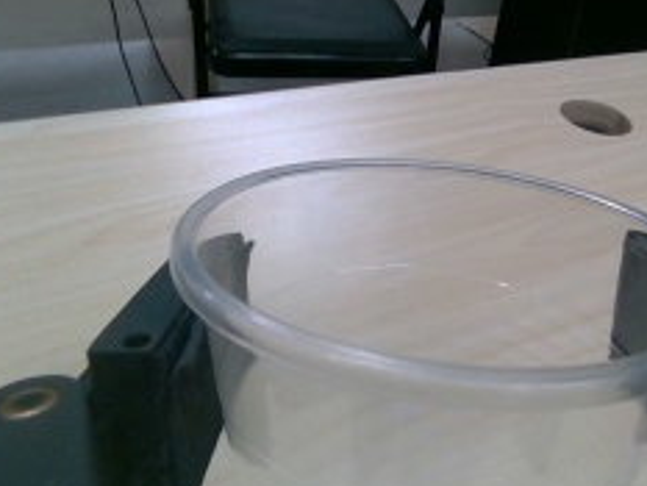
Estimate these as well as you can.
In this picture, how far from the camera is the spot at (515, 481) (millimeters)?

Estimated at 62 mm.

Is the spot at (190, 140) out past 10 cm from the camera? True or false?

True.

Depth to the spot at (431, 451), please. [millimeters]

That's 61 mm.

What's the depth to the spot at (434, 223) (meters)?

About 0.126 m.

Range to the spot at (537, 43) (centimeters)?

Roughly 141.4 cm from the viewpoint.

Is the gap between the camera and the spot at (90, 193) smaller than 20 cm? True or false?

False.

